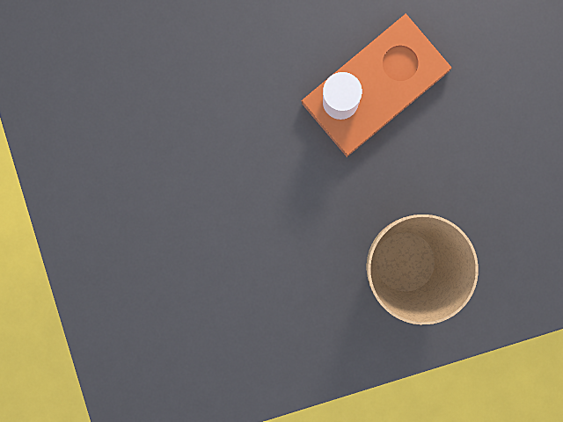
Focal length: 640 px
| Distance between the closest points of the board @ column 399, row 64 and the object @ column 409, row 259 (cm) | 7.1 |
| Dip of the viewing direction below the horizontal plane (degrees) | 87 |
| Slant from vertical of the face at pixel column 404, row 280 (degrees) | 90 |
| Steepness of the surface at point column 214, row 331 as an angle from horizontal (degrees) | 0 |
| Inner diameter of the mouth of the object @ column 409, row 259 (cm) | 7.4 |
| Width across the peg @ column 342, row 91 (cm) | 3.0 |
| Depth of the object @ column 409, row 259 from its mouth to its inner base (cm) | 9.2 |
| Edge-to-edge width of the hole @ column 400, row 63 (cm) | 3.0 |
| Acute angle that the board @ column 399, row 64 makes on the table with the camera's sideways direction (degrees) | 40 |
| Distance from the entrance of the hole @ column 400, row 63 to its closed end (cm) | 0.5 |
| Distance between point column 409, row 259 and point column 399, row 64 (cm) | 16.5 |
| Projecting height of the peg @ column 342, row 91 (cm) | 4.0 |
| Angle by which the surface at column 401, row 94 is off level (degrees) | 0 |
